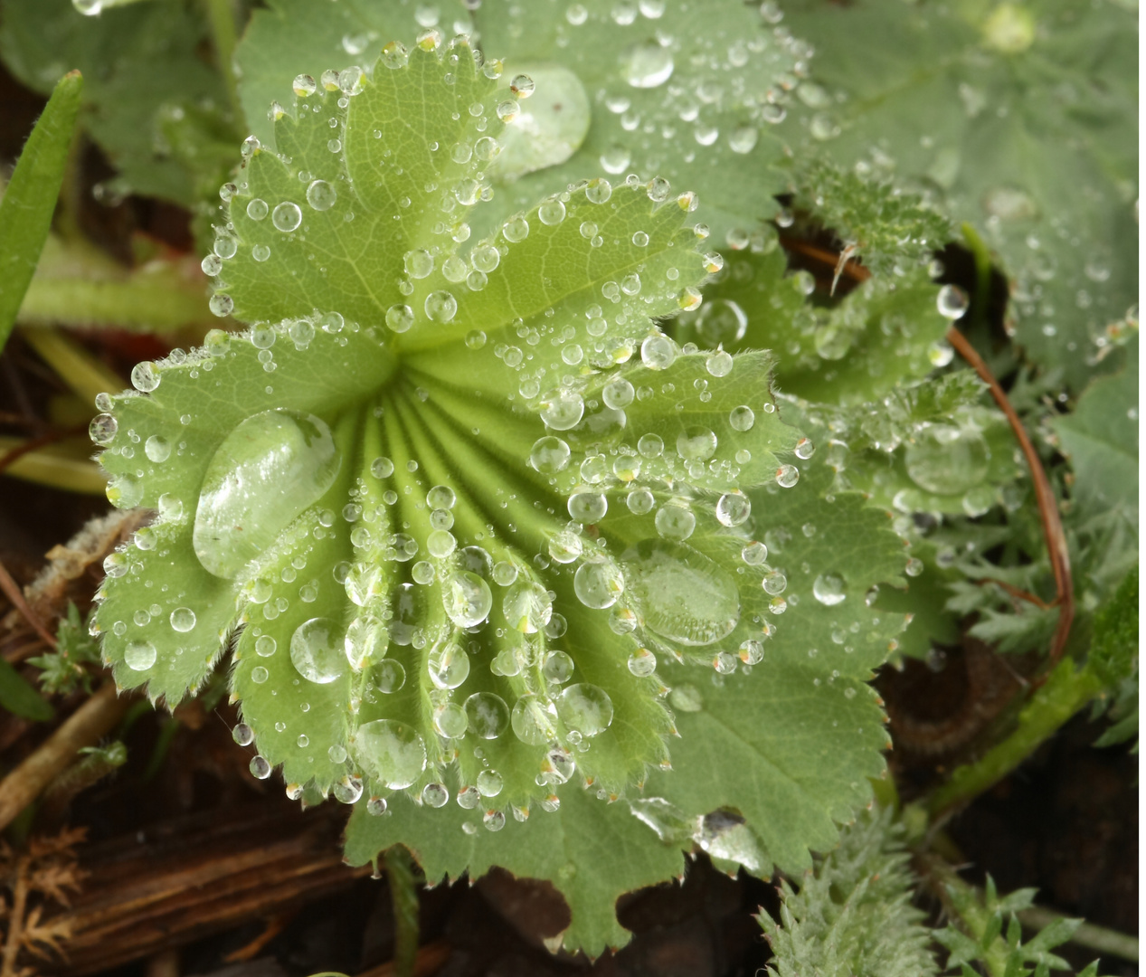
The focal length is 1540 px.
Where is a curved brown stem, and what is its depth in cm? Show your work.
Location: (1041, 497)
Edge pixels: (953, 328), (1061, 656)
Size in the image = sqrt((1061 - 953)^2 + (656 - 328)^2) = 345 px
True size ≈ 2.7 cm
Distance = focal length * true size / size in the image = 1540 * 2.7 / 345 = 12.1 cm
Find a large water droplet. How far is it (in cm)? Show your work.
Location: (260, 487)
Edge pixels: (202, 564), (314, 416)
Size in the image = sqrt((314 - 202)^2 + (564 - 416)^2) = 186 px
True size ≈ 1.1 cm
Distance = focal length * true size / size in the image = 1540 * 1.1 / 186 = 9.1 cm
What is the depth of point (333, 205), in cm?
9.4
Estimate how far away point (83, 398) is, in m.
0.138
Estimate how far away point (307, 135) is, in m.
0.093
